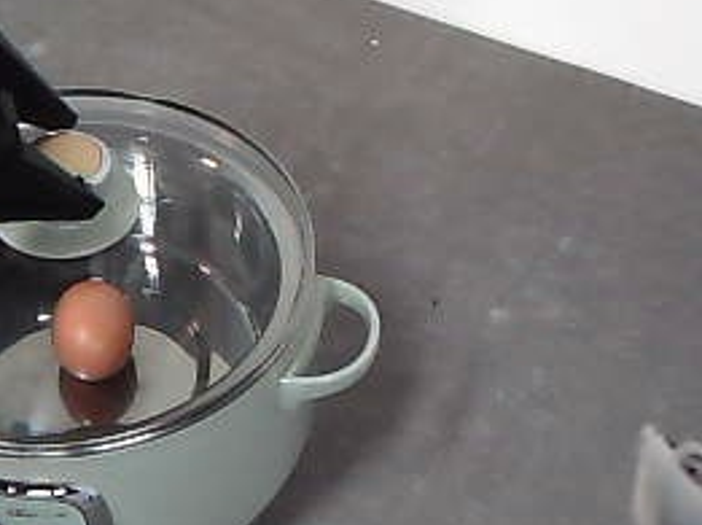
1. Depth reading at the point at (625, 243)? I need it in millimeters. A rough figure will do.
801
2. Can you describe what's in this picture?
A black gripper is at the round knob of a clear lid on a pale green pot, with a brown egg visible, all on a grey-brown surface.
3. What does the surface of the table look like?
It is a mottled grey-brown with a few small pale specks.
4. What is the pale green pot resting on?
The pot is resting on a grey-brown tabletop.
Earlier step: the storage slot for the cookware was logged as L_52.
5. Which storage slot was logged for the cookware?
L_52
6. The egg at pixel (98, 329) is how far from the camera? I need it in millimeters. A rough figure will do.
604
7. What's the extra depth of the point at (509, 47) beyond the pot at pixel (216, 494)? I need it in millimeters. A rough figure will do.
386
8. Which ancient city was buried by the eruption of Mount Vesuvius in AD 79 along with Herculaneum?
Pompeii
